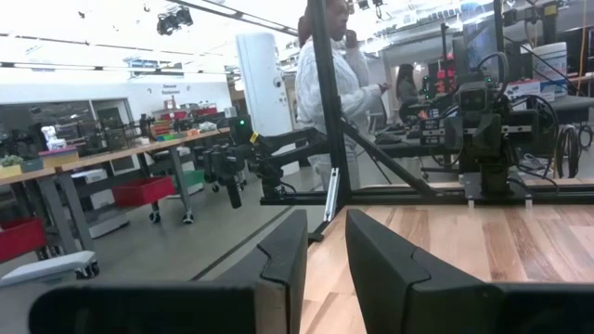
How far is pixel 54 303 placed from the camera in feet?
0.12

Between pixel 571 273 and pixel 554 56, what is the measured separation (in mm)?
1144

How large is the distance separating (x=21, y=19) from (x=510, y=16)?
5517 mm

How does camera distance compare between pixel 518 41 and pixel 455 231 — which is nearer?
pixel 455 231

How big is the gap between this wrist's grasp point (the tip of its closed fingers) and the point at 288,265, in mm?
46

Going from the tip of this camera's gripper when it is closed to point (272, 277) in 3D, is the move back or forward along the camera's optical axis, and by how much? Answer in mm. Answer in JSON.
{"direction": "back", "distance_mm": 50}

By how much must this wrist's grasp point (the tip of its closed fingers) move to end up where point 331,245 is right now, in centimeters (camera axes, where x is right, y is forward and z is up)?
(5.8, 50.9, -13.8)

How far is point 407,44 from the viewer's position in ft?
15.86

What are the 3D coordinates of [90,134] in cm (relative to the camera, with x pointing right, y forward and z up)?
(-208.4, 299.2, 34.0)

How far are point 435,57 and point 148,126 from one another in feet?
13.96

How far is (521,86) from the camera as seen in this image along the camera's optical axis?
116.2 cm

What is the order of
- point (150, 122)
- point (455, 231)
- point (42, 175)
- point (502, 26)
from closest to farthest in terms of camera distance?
1. point (455, 231)
2. point (502, 26)
3. point (42, 175)
4. point (150, 122)

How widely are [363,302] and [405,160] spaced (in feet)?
4.03

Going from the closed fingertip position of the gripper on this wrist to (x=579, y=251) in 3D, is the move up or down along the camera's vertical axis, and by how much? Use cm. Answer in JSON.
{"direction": "down", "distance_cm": 10.9}

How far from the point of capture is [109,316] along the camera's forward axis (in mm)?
36

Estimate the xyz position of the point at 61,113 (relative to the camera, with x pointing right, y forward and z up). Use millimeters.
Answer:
(-3474, 4374, 812)

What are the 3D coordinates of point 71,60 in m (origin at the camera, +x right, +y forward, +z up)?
(-3.342, 4.397, 1.597)

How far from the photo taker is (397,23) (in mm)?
4845

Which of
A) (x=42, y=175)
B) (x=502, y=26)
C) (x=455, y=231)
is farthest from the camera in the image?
(x=42, y=175)

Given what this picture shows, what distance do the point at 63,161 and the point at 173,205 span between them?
2.25 meters

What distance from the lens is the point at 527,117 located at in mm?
501

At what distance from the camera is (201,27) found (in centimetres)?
507.0

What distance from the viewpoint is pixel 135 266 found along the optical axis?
2.65 meters

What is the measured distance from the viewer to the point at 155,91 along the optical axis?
5.02 m

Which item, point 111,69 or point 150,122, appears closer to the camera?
point 150,122

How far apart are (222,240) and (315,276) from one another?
253.1 centimetres

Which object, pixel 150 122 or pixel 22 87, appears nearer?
pixel 150 122
